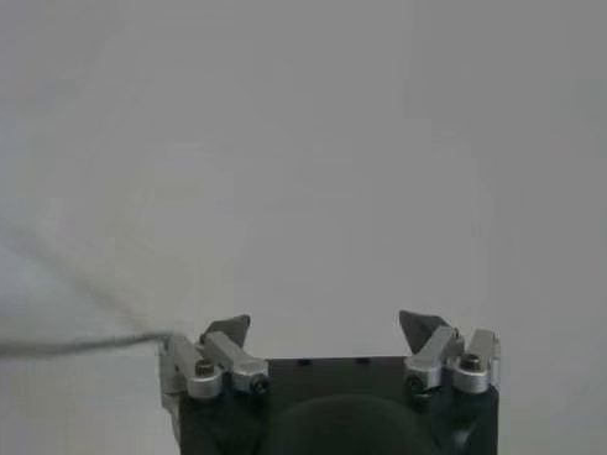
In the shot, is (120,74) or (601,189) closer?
(601,189)

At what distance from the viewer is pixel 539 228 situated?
0.351 m

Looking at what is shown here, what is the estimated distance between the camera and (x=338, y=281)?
39.1cm

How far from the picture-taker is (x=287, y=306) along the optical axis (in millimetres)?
416

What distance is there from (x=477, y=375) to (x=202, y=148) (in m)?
0.338

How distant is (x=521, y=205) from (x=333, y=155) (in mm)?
172

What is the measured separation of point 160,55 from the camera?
408mm

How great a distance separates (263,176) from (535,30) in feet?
0.868

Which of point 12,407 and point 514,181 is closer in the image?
point 514,181

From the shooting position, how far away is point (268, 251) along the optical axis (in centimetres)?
41.2

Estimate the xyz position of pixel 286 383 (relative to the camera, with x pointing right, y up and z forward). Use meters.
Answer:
(-0.007, -0.060, 0.154)

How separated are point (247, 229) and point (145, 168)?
0.121 meters

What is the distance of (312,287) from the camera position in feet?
1.320

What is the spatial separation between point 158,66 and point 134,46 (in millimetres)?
32

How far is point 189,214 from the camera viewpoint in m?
0.422

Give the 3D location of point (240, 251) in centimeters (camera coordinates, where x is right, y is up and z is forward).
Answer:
(-6.4, -2.5, 42.0)

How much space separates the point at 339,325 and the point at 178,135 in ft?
0.810

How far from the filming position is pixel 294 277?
0.408m

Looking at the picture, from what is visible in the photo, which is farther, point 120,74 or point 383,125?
point 120,74

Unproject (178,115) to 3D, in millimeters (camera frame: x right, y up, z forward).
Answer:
(-124, 111, 409)

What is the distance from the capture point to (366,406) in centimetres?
13.6
